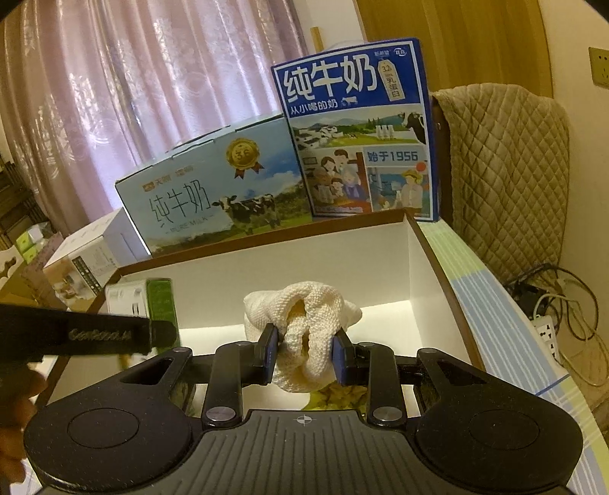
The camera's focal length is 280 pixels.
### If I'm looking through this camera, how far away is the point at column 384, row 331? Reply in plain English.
Along the camera's viewing axis, the point at column 384, row 331 is 283 mm out.

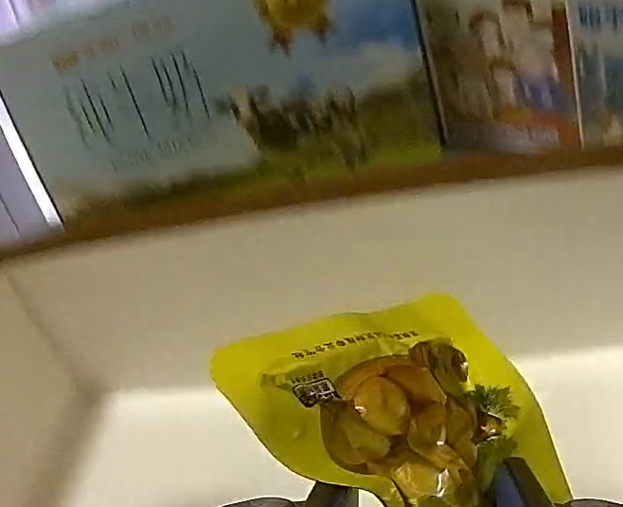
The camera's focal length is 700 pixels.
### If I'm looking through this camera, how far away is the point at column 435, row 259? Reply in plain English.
Along the camera's viewing axis, the point at column 435, row 259 is 315 mm out.

